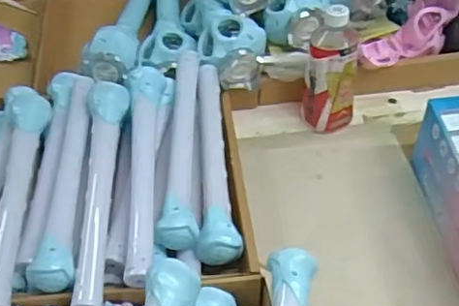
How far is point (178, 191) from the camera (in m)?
0.769
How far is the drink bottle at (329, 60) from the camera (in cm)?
84.1
